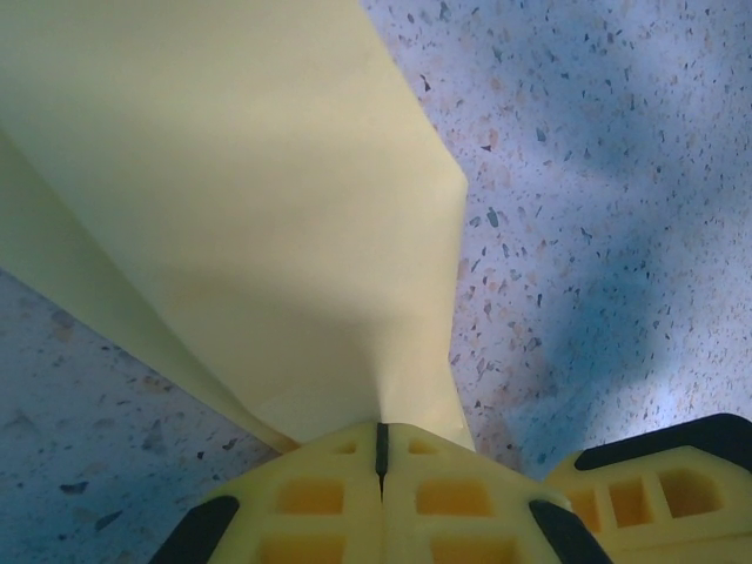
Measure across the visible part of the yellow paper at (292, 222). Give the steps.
Actual span ≈ 7.3 cm
Edges: (65, 222), (460, 222)
Apparent span = 460 - 65 = 395 px
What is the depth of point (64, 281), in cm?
6.1
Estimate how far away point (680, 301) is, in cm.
17.4
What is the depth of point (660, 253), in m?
0.159
